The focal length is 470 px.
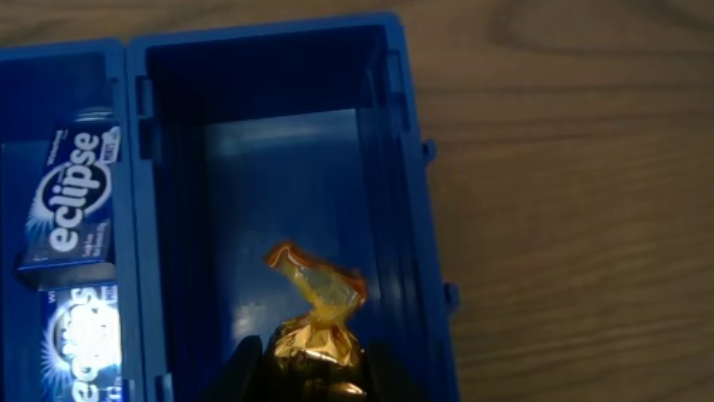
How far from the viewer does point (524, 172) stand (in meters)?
0.259

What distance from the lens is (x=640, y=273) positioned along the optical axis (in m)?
0.258

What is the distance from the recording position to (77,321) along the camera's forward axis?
7.57 inches

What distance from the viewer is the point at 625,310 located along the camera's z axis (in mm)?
254

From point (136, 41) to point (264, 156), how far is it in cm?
9.0

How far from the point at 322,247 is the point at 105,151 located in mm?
111

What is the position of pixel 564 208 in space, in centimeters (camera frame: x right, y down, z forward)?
(11.1, 0.4, 25.9)

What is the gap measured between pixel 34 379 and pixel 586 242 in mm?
283

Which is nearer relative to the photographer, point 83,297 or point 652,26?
point 83,297

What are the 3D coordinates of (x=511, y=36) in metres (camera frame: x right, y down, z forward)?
(0.088, -0.094, 0.271)

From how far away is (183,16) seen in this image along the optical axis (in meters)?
0.248

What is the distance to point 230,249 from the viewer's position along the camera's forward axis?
0.228m

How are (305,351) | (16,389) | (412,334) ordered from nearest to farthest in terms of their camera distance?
(305,351) → (412,334) → (16,389)

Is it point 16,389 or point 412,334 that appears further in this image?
point 16,389

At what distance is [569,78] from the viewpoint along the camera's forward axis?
0.271m

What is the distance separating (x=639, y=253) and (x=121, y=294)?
0.255 metres

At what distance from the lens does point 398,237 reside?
18.3 centimetres

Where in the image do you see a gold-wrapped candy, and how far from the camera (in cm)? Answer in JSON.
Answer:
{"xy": [315, 340], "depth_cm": 9.8}
